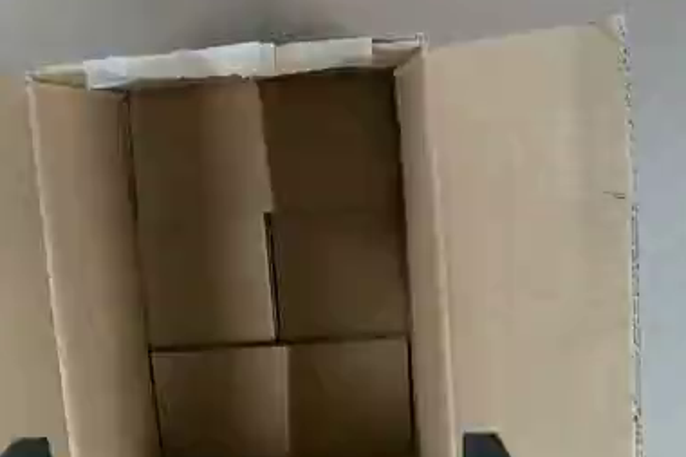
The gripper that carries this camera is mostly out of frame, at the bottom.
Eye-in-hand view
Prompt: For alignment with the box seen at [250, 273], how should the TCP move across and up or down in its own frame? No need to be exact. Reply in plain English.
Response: Aligning the claw with the box seen at [250, 273] in gripper coordinates takes 4 cm to the left and 7 cm down.

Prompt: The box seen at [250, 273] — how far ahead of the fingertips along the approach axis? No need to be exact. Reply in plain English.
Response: Along the gripper's pointing direction, the box seen at [250, 273] lies ahead of the fingertips by 44 cm.

